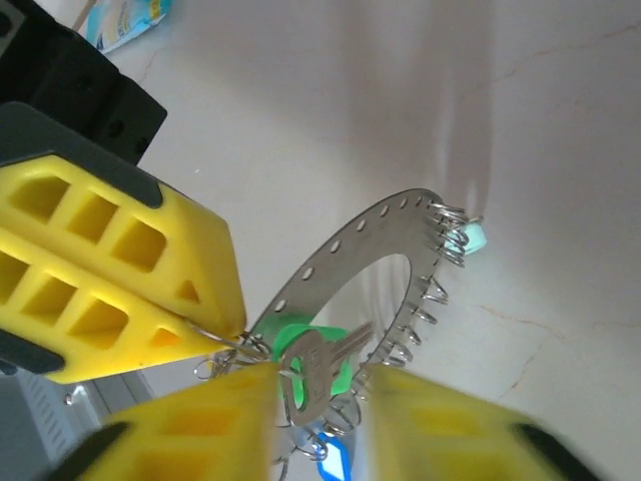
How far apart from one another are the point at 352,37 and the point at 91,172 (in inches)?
11.08

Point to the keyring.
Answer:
(371,251)

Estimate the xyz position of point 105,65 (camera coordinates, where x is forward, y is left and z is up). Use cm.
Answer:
(12.4, 6.8, 5.6)

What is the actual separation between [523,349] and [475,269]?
0.050 m

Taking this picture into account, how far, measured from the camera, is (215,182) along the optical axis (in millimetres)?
347

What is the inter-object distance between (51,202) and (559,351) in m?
0.229

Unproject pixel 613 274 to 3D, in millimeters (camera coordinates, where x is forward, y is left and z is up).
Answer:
(201, -152, -17)

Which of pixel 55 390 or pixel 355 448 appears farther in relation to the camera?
pixel 55 390

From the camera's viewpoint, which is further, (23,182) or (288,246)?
(288,246)

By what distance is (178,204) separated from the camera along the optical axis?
93 millimetres

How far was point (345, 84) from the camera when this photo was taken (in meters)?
0.307

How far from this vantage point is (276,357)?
0.335 feet

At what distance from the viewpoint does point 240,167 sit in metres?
0.337

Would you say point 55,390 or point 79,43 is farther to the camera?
point 55,390

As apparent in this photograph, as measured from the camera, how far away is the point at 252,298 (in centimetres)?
30.1

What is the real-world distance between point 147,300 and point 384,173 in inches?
8.27

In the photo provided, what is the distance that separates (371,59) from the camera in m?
0.301

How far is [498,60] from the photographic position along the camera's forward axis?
25.5 cm
